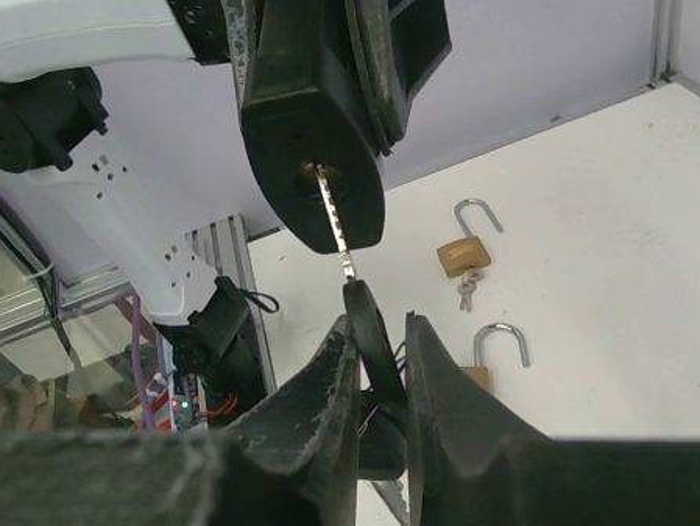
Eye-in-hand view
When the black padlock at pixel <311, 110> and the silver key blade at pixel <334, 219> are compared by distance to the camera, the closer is the black padlock.
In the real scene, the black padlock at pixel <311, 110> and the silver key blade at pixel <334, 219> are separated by 3.2 cm, point to point.
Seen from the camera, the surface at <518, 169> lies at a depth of 84.8 cm.
